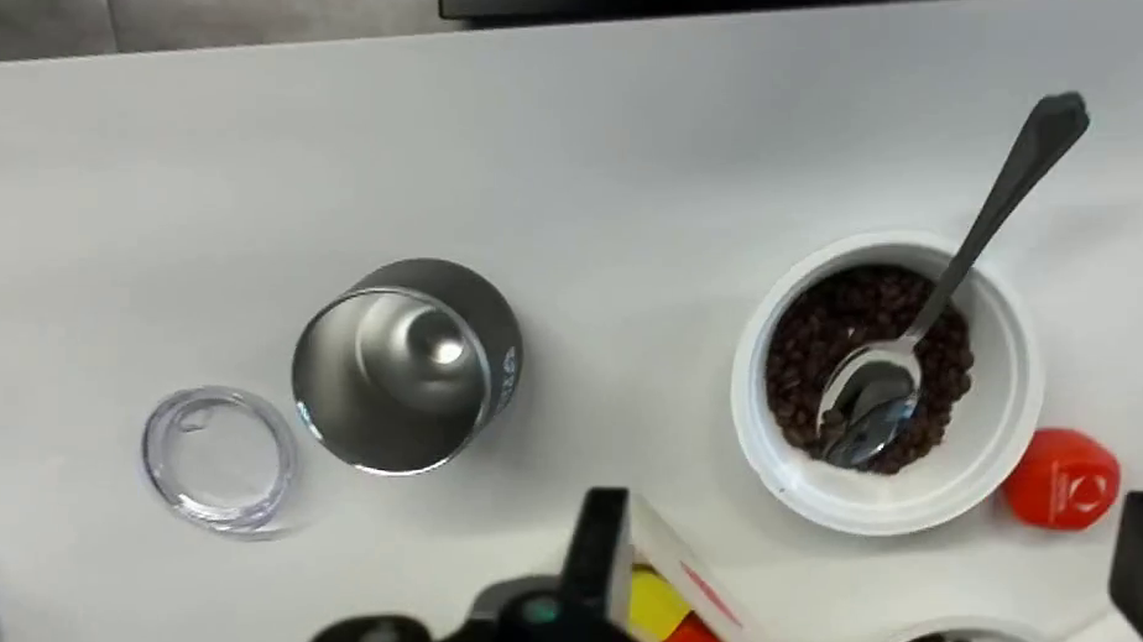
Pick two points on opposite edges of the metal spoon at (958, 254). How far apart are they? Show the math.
Physical size ≈ 20.6 cm
Edge pixels: (829, 462), (1059, 94)
Size in the image = √((1059 - 829)² + (462 - 94)²) = 434 px
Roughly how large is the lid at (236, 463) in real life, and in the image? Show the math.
Physical size ≈ 8.0 cm
Edge pixels: (144, 432), (292, 482)
Size in the image = √((292 - 144)² + (482 - 432)²) = 156 px
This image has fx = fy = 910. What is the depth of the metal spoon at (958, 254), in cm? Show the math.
Distance = focal length × physical size / size in the image = 910 × 20.6 / 434 = 43.2 cm
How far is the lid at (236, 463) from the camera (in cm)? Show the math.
Distance = focal length × physical size / size in the image = 910 × 8.0 / 156 = 46.7 cm
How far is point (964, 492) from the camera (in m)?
0.46
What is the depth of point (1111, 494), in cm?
47.3
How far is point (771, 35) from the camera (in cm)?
44.6
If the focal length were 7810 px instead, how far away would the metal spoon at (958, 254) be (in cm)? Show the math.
Distance = focal length × physical size / size in the image = 7810 × 20.6 / 434 = 370.7 cm
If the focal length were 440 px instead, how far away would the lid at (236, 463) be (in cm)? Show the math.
Distance = focal length × physical size / size in the image = 440 × 8.0 / 156 = 22.6 cm
